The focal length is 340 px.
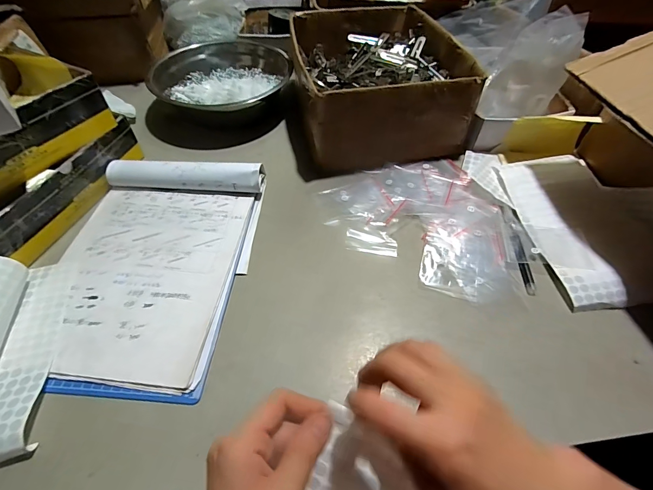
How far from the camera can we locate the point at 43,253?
0.432 metres

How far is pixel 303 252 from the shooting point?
45.2 centimetres

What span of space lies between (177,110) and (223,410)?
0.469m

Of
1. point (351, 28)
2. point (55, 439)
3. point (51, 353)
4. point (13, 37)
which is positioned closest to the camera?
point (55, 439)

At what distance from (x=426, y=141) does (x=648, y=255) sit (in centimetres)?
32.3

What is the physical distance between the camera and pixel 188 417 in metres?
0.323

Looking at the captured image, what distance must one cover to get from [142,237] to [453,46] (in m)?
0.550

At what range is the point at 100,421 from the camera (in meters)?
0.314

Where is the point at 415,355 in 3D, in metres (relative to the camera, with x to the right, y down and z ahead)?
(0.059, 0.074, 0.230)

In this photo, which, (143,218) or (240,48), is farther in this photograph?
(240,48)

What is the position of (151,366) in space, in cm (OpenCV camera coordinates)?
(-17.6, 12.2, 34.7)

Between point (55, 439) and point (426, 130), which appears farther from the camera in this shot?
point (426, 130)

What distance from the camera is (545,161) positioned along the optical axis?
1.722 feet

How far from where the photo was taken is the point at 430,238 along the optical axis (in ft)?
1.475

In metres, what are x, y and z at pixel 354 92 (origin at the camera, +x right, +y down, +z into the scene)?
(0.037, -0.196, 0.443)

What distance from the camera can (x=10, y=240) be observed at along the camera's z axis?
393mm

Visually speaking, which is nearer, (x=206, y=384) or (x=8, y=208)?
(x=206, y=384)

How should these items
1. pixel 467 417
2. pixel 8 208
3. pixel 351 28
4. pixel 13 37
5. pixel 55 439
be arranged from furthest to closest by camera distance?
1. pixel 351 28
2. pixel 13 37
3. pixel 8 208
4. pixel 55 439
5. pixel 467 417

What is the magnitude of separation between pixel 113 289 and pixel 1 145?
191 mm

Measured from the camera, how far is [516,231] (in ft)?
1.507

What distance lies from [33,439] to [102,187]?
1.031 feet

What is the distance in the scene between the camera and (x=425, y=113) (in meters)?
0.506

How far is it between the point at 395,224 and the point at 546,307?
20.2cm
